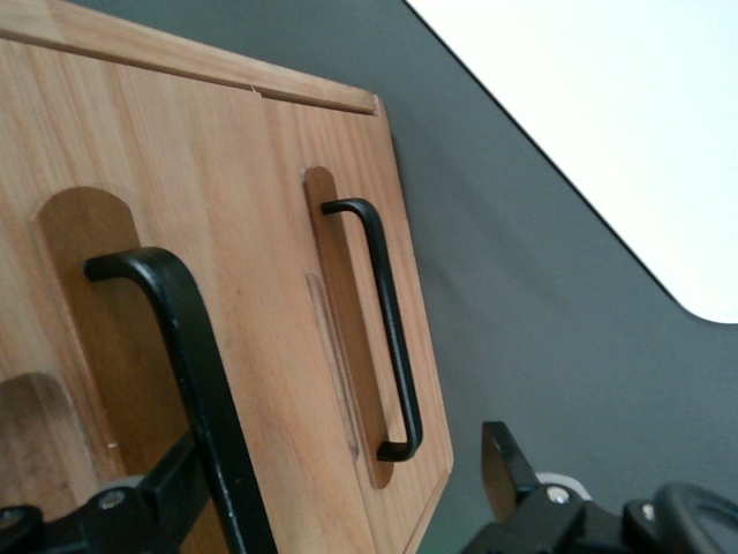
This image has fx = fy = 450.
Tell me which of the point at (122, 115) and the thin black bar handle at (189, 334) is more distant from the lens. The point at (122, 115).
